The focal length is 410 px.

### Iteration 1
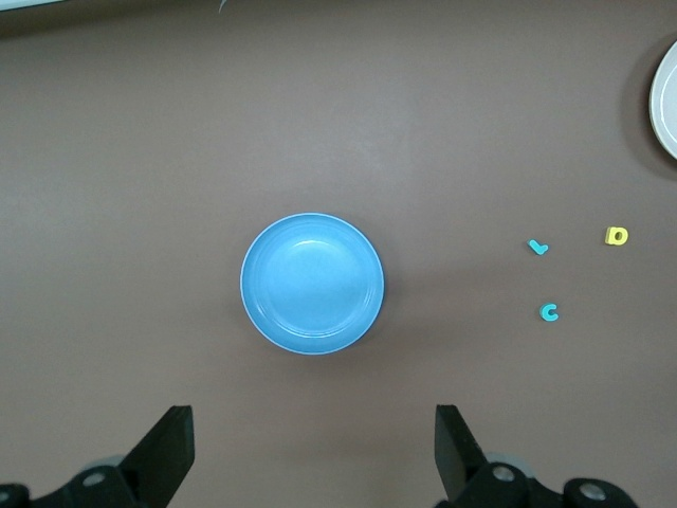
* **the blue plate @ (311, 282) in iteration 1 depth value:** 58.0 cm.

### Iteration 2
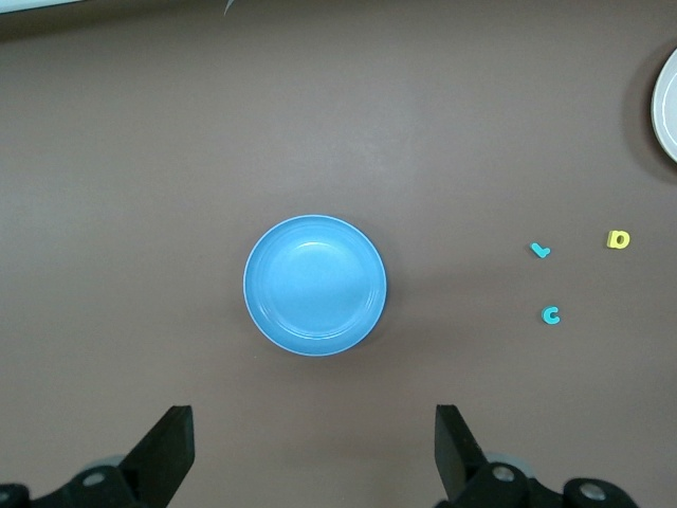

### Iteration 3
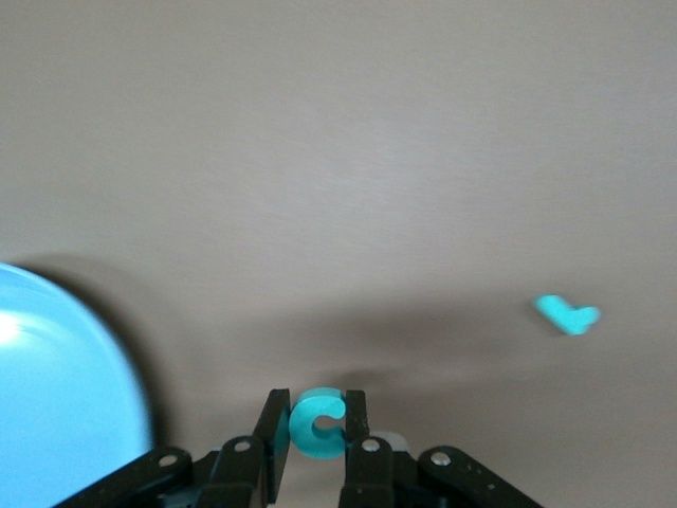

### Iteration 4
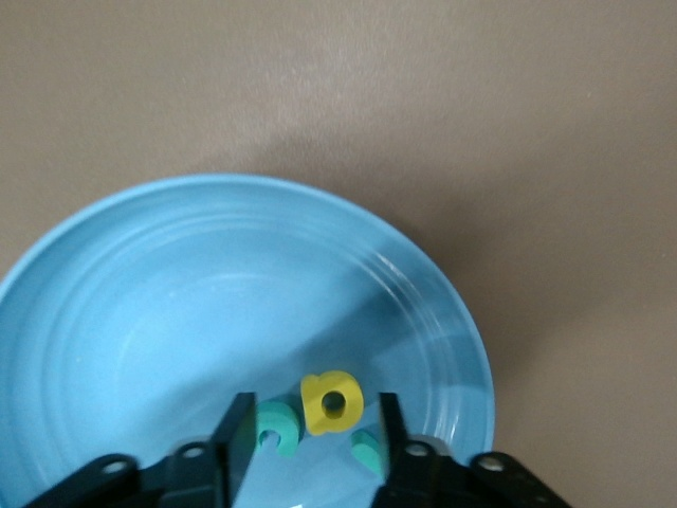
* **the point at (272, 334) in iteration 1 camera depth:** 57.9 cm.
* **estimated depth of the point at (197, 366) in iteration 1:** 60.8 cm.
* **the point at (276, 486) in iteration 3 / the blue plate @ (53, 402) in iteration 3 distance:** 17.0 cm.
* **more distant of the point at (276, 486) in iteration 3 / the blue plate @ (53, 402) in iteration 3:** The blue plate @ (53, 402) in iteration 3.
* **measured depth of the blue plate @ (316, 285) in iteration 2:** 58.2 cm.
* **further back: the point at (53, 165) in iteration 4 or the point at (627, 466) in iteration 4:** The point at (627, 466) in iteration 4.
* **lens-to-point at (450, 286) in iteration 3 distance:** 21.3 cm.
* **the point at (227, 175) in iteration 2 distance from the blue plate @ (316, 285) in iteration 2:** 19.9 cm.
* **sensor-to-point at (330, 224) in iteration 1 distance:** 56.2 cm.
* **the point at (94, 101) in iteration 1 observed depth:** 56.9 cm.
